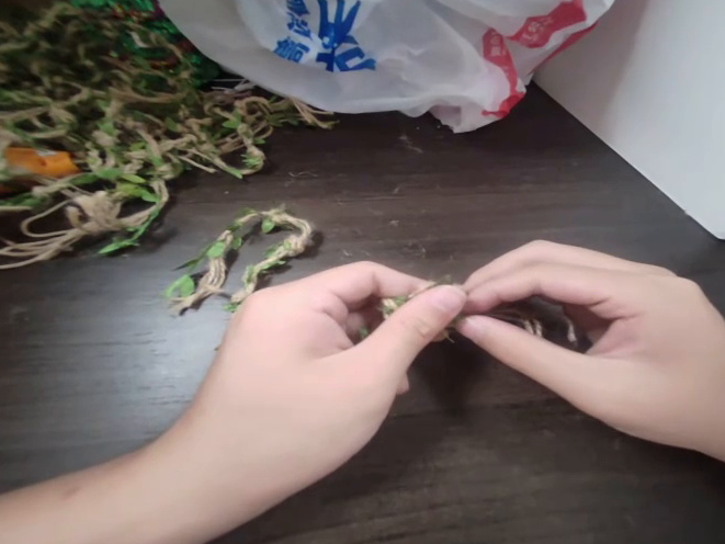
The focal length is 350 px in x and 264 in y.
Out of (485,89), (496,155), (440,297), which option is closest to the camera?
(440,297)

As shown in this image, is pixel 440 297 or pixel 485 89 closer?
pixel 440 297

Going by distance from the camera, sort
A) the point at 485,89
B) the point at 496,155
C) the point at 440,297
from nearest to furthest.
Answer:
the point at 440,297, the point at 485,89, the point at 496,155

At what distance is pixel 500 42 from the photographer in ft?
0.826

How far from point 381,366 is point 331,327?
0.027 m

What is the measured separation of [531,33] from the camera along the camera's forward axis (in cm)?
21.8

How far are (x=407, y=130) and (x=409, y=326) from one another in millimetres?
262

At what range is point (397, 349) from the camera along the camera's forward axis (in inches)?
5.19

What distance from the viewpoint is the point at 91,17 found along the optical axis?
0.935 ft

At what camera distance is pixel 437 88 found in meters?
0.261

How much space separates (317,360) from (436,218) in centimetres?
16.9

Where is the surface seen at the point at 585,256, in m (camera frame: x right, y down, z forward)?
(0.099, -0.009, 0.142)

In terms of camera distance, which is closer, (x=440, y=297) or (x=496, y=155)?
(x=440, y=297)

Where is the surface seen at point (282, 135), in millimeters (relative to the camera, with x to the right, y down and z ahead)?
(-70, -160, 313)

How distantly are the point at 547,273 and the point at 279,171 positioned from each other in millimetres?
233

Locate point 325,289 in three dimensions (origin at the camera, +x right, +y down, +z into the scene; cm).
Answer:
(-1.3, 0.8, 13.7)

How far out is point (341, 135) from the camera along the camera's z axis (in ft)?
1.014

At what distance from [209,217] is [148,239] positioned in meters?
0.041

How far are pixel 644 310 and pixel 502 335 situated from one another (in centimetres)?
5.4

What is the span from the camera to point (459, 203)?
0.838ft

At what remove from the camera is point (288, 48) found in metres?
0.237

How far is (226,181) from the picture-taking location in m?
0.282
